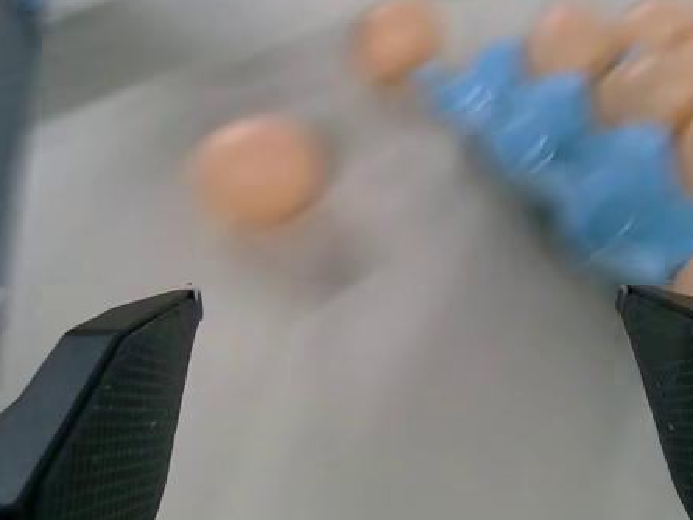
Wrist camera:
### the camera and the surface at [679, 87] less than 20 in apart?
yep

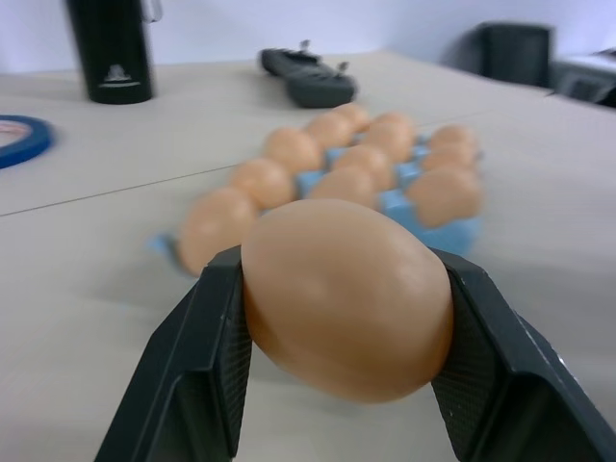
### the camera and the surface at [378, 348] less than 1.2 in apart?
nope

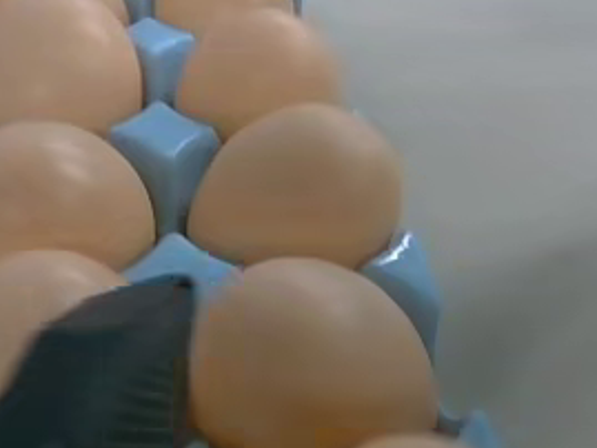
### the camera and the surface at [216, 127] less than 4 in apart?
nope

